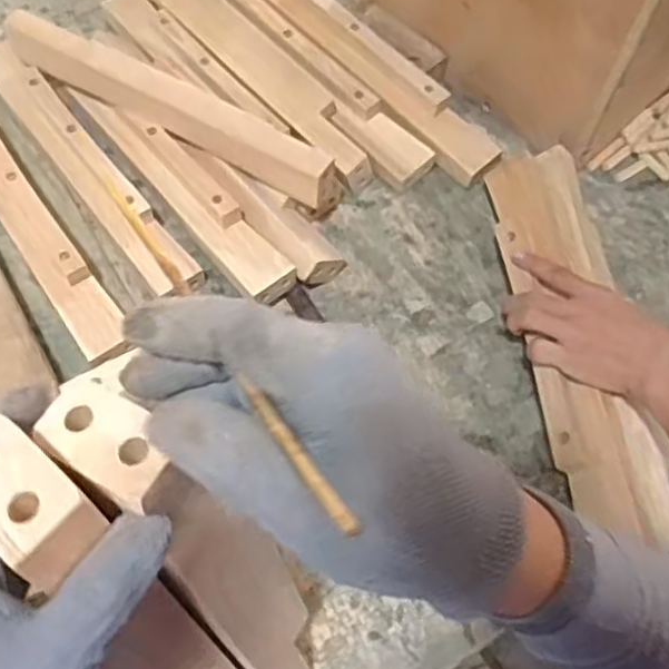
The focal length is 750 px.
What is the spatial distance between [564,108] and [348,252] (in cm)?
25.8

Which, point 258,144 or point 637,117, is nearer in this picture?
point 258,144

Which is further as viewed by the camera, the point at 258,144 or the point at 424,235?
the point at 424,235

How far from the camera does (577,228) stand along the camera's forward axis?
0.696 meters

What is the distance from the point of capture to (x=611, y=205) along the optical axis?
76.5 centimetres

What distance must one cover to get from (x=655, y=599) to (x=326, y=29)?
2.208ft

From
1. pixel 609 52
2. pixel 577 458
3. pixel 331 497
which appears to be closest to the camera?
pixel 331 497

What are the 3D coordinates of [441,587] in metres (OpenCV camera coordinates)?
(0.031, 0.073, 0.226)

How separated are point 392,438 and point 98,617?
0.351 ft

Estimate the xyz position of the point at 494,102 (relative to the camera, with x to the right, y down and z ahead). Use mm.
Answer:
(170, -249, 810)

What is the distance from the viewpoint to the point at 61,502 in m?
0.217

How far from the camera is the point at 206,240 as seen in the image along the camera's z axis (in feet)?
2.231

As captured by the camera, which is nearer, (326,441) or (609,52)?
(326,441)

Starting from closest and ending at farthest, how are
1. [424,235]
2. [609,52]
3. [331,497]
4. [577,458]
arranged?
[331,497] → [577,458] → [609,52] → [424,235]

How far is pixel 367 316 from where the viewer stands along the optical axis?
0.690 metres

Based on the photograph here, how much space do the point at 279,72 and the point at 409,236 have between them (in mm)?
221

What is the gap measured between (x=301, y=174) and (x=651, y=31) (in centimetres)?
30.9

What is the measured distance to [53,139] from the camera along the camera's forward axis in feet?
2.383

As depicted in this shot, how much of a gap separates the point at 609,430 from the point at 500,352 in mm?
117

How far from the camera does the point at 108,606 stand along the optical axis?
23.3cm

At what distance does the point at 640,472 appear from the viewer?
0.593m

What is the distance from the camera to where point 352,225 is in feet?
2.418

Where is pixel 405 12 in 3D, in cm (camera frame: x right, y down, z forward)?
(7.6, -35.2, 81.4)
